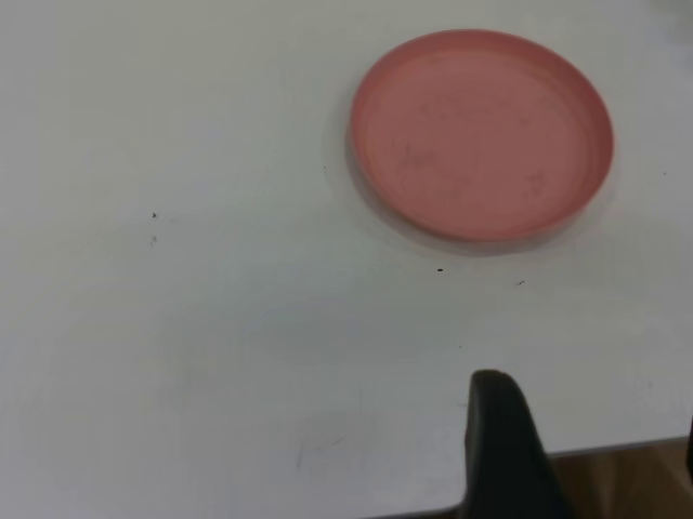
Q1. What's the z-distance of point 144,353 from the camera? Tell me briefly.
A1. The estimated depth of point 144,353 from the camera is 17.5 in.

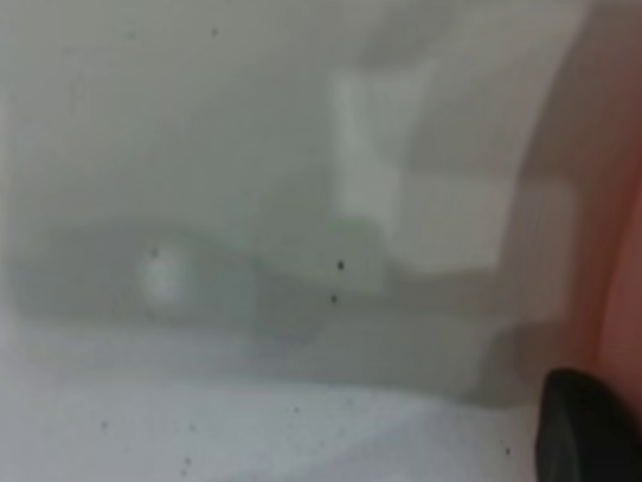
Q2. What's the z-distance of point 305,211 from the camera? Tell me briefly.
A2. The estimated depth of point 305,211 from the camera is 4.6 in.

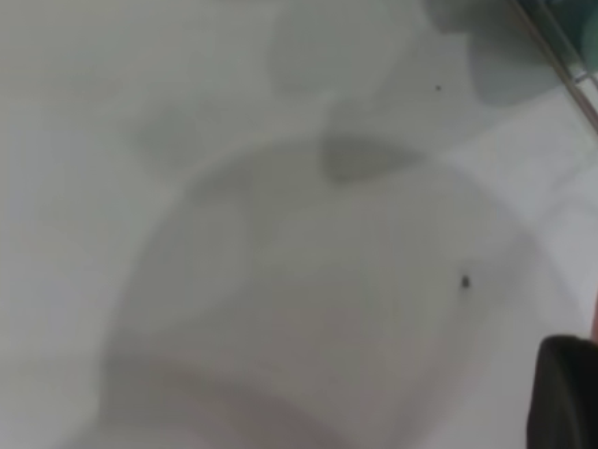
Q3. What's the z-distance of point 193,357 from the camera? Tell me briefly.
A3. The estimated depth of point 193,357 from the camera is 10.1 in.

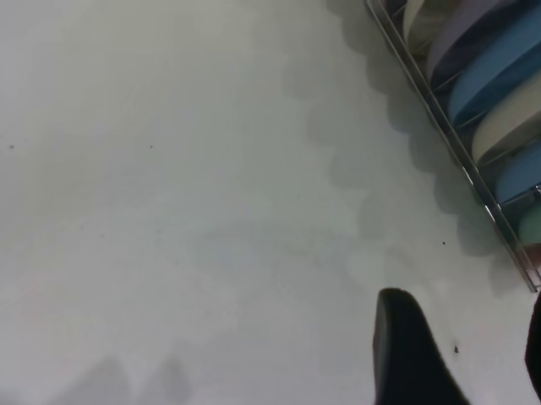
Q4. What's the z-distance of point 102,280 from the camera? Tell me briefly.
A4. The estimated depth of point 102,280 from the camera is 10.0 in.

